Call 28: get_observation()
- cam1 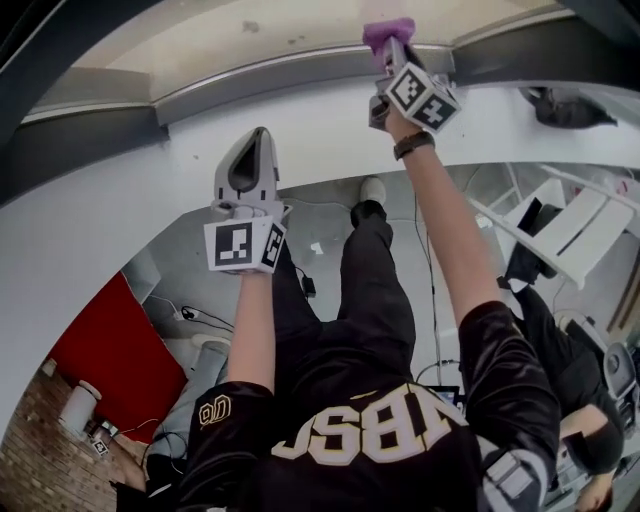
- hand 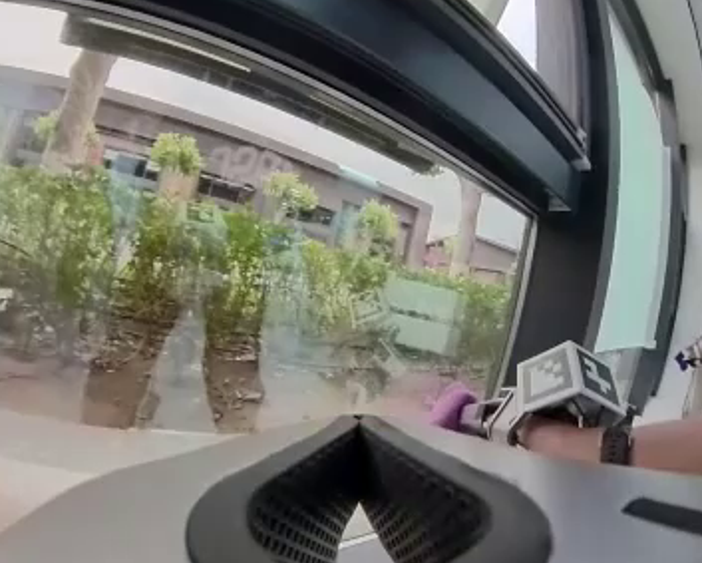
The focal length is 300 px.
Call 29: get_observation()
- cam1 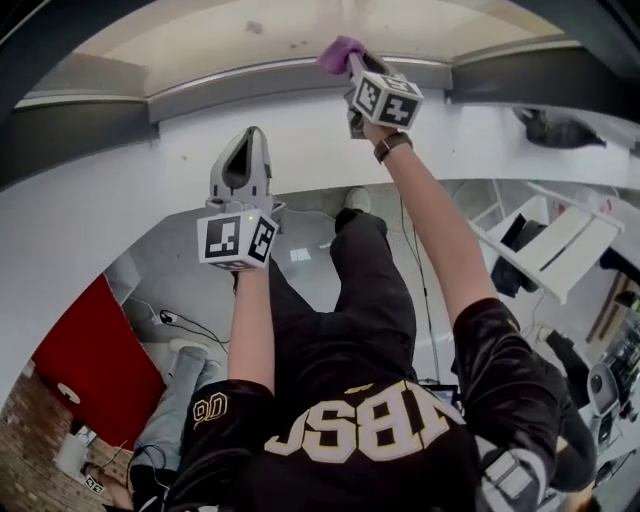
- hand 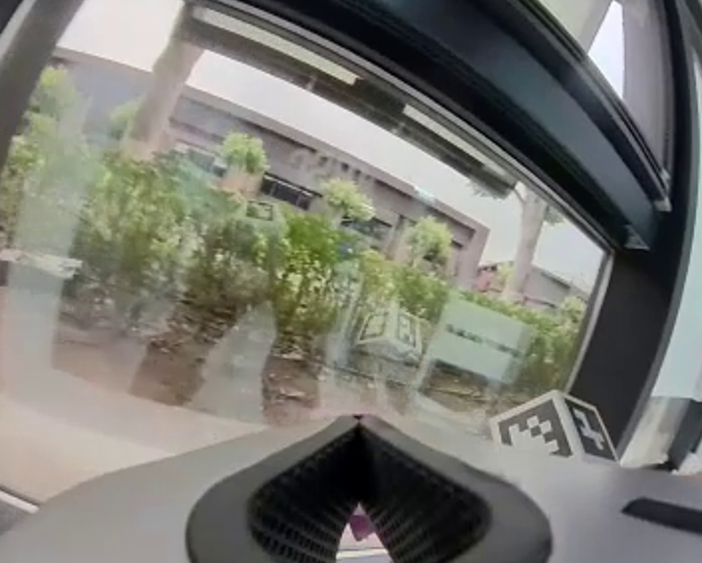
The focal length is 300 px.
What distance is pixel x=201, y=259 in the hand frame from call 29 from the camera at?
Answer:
9.8 inches or so.
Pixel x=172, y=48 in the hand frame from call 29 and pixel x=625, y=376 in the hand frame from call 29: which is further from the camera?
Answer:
Pixel x=625, y=376 in the hand frame from call 29, I'd say.
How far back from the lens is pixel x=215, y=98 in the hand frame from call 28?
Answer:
Roughly 9.1 inches from the viewpoint.
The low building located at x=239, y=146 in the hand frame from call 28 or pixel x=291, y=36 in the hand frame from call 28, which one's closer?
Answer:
Pixel x=291, y=36 in the hand frame from call 28 is closest.
